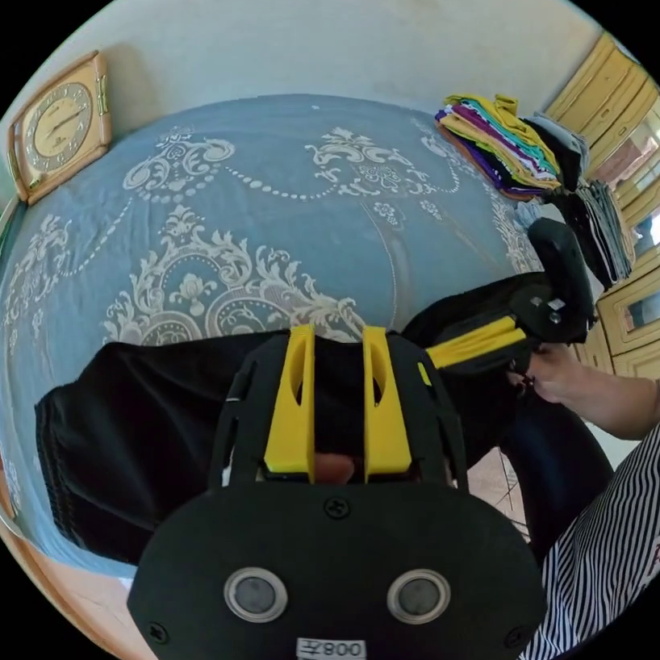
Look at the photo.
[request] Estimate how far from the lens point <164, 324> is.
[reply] around 23 cm
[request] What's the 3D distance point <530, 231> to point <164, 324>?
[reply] around 81 cm
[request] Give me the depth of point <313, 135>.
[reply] around 39 cm
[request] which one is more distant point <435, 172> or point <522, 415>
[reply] point <435, 172>
